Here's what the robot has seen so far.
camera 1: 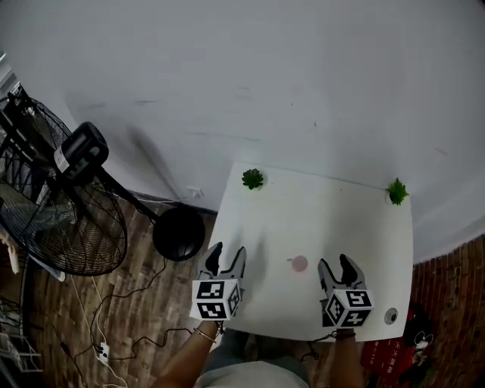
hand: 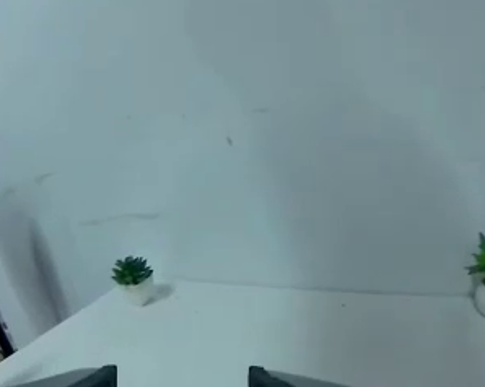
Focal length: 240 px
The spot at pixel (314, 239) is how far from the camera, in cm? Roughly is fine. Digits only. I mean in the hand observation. 38
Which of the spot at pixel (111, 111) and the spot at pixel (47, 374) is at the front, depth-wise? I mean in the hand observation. spot at pixel (47, 374)
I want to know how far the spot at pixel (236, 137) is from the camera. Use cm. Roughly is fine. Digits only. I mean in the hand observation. 40
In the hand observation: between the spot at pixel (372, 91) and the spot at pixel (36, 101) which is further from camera spot at pixel (36, 101)
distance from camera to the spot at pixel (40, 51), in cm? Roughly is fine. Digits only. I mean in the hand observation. 50
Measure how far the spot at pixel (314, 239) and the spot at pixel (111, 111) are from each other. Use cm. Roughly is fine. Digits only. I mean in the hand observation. 45
